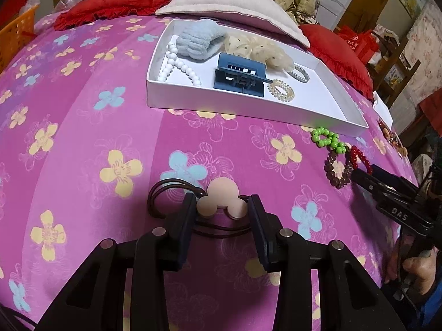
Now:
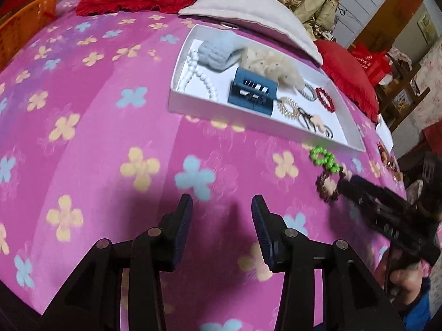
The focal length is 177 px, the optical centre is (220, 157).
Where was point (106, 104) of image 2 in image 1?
[83, 110]
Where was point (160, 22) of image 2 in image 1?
[137, 24]
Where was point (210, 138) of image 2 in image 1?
[197, 129]
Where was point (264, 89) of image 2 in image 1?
[252, 72]
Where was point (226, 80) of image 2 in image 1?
[209, 69]
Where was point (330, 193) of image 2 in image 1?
[339, 176]
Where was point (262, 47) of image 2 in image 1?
[245, 33]
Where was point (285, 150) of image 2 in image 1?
[283, 134]
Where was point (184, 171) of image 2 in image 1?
[171, 170]
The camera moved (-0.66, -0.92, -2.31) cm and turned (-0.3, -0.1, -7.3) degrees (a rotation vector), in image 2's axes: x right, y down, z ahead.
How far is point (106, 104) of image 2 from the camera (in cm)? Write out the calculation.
In image 1: (83, 110)
Lens distortion: too large to triangulate
Estimated depth ≈ 16.4 cm
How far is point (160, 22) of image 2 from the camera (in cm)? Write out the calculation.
In image 1: (137, 24)
Lens distortion: too large to triangulate
Estimated depth ≈ 29.2 cm
